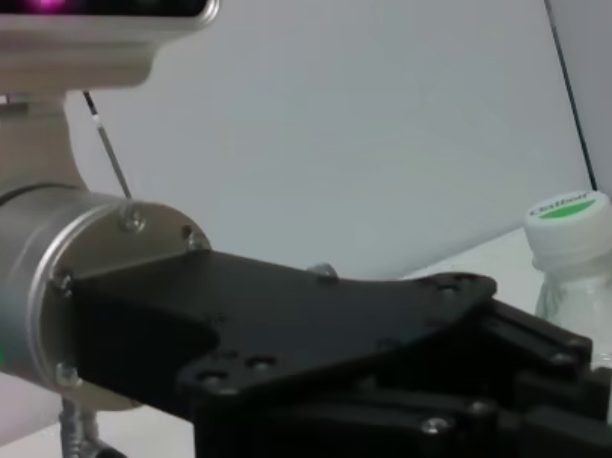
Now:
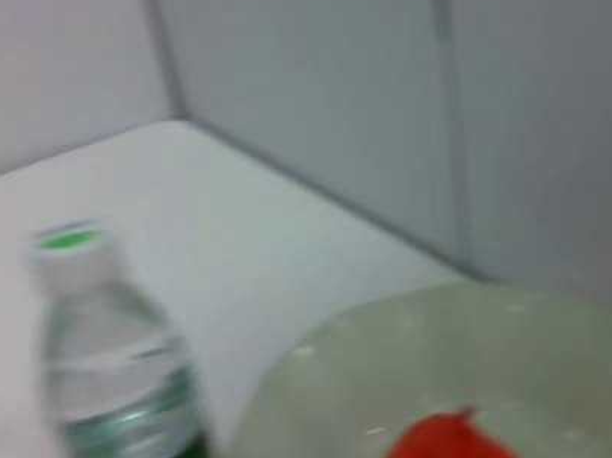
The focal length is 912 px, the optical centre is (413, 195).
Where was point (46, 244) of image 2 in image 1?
[542, 215]
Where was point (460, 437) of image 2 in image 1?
out of view
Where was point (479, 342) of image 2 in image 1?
out of view
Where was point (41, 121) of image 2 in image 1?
[468, 209]
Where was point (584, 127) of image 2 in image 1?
out of view
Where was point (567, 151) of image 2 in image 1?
out of view
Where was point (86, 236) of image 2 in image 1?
[584, 206]
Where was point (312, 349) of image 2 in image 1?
out of view
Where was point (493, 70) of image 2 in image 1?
out of view
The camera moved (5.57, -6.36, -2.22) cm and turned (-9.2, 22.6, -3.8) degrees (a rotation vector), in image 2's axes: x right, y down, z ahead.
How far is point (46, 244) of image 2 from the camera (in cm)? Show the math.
Match in image 1: (542, 215)
Lens distortion: small
Without the rotation = (542, 215) rotated by (9.2, -22.6, 3.8) degrees = (179, 61)
Shift in y = 61 - 244 = -183 px
Pixels from centre = 61 - 195 = -134 px
Depth = (focal length * move down - pixels from centre * move ahead) / shift = (912 * (-6.36) - (-134) * (-2.22)) / (-183) = (-5800.32 - 297.48) / (-183) = -6097.8 / (-183) = 33.3 cm
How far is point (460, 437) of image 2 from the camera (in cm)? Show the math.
Match in image 1: out of view, so can't triangulate
Depth by eye: about 38.6 cm
